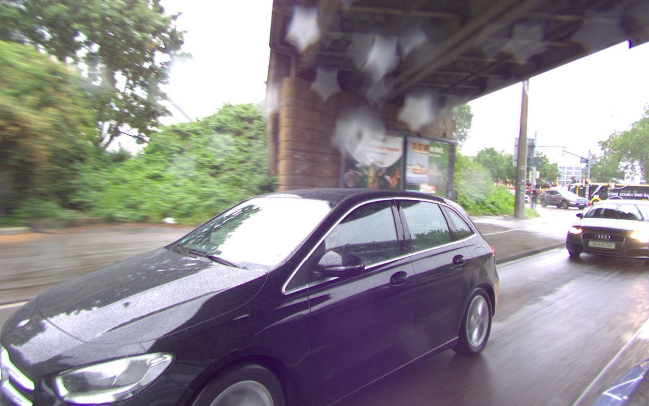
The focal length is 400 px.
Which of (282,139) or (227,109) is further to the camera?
(227,109)

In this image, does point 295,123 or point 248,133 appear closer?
point 295,123

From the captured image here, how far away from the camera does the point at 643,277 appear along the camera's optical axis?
781cm

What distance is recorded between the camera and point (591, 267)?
864cm

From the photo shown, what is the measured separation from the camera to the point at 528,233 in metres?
13.9

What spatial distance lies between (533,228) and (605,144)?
70.6 metres

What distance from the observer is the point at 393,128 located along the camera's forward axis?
15.5 m

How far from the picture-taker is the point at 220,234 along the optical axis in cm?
361

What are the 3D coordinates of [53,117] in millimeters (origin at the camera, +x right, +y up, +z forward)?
(-6665, 2020, 9333)

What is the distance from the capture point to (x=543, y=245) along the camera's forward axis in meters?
11.4

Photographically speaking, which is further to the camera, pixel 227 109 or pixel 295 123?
pixel 227 109

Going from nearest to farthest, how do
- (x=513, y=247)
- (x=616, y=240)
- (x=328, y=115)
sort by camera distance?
1. (x=616, y=240)
2. (x=513, y=247)
3. (x=328, y=115)

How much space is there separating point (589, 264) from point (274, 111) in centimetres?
1029

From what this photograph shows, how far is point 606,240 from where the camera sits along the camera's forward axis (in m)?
9.53

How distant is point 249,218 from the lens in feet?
12.3

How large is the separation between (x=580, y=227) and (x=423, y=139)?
8.59 metres

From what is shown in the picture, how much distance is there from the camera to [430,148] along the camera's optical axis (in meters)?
18.4

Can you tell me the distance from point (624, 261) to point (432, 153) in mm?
9859

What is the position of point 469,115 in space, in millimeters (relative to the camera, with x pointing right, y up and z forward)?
(18285, 10748, 52108)

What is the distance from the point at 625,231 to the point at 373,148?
8.27 metres

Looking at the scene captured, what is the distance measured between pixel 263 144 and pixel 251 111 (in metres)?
5.82

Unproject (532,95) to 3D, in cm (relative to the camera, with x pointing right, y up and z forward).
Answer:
(1115, 561, 2240)

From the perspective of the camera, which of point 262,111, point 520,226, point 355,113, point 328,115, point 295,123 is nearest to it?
point 295,123
